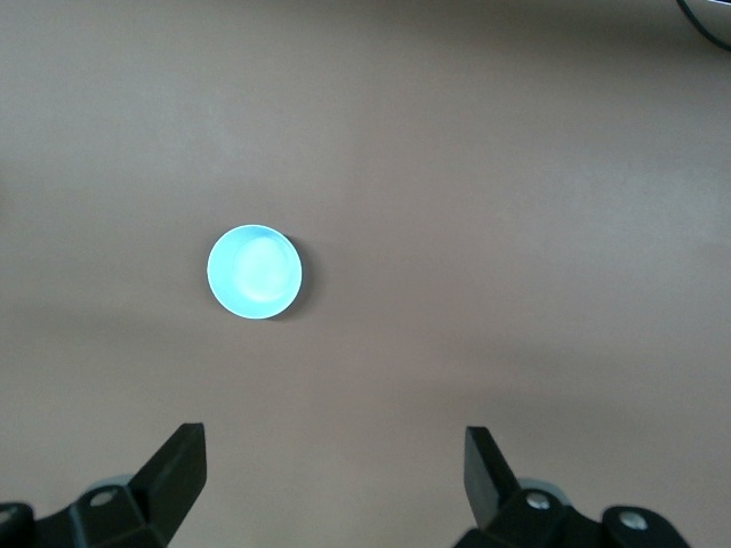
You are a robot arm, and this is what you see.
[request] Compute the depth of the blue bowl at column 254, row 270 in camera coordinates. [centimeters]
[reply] 59.5
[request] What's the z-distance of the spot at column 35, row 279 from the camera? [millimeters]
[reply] 605
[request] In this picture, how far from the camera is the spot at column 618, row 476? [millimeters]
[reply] 621
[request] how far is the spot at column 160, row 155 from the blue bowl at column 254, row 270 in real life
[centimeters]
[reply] 19.4
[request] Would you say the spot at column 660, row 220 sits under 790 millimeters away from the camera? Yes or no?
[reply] yes
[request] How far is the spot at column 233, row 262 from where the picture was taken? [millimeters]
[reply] 590
